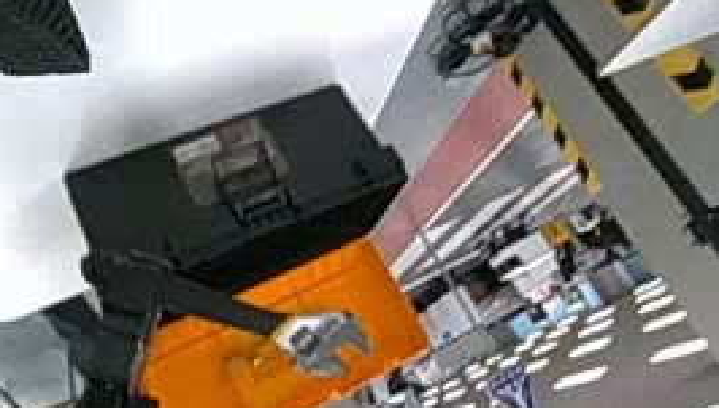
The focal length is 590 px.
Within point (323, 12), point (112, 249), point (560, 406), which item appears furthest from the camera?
point (560, 406)

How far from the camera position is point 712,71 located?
7.353 ft

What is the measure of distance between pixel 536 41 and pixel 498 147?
5.156 ft

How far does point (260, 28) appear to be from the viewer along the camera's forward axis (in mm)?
544

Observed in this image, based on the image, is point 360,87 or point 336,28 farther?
point 360,87

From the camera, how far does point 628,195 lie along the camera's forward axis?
8.726 feet

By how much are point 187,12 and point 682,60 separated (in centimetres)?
227.5

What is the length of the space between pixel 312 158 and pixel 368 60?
149 mm

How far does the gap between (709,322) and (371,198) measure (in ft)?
7.74

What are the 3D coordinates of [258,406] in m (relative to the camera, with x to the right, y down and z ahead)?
(-0.126, 0.251, 0.703)

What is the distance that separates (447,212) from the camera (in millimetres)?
5319

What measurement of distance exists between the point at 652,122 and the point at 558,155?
2.93m

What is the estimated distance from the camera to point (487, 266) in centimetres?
848.3

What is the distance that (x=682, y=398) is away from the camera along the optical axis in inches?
199.00

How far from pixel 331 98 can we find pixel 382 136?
2409mm

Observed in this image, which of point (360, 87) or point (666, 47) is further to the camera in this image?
point (666, 47)

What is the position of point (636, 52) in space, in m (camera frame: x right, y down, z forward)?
(0.580, -0.317, 1.310)

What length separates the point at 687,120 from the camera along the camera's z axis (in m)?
2.42

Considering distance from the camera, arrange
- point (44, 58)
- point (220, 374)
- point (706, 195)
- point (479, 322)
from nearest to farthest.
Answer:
1. point (44, 58)
2. point (220, 374)
3. point (706, 195)
4. point (479, 322)

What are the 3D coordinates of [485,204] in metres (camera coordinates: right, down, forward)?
(1.178, 0.008, 5.704)

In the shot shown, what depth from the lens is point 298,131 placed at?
65.5 centimetres

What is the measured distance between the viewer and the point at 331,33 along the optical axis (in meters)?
0.62

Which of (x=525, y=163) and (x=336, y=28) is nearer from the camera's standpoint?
(x=336, y=28)
